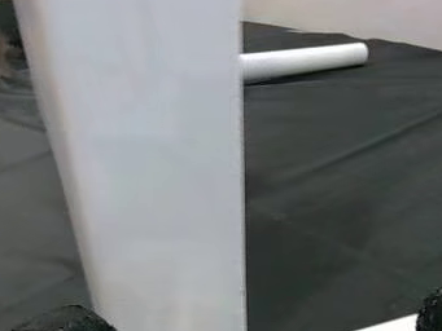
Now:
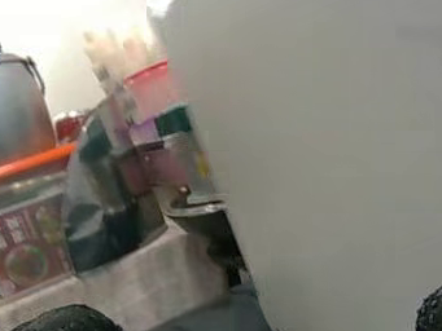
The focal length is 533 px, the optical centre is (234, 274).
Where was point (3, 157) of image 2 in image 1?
out of view
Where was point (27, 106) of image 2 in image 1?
out of view
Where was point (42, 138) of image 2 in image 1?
out of view
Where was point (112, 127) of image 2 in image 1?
out of view
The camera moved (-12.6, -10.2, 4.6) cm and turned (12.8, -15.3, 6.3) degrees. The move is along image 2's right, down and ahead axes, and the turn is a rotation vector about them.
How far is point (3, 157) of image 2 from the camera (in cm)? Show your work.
Same point in image 1: out of view, so can't triangulate
Estimated depth ≈ 118.0 cm
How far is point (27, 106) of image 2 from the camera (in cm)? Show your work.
Same point in image 1: out of view, so can't triangulate
Estimated depth ≈ 120.6 cm
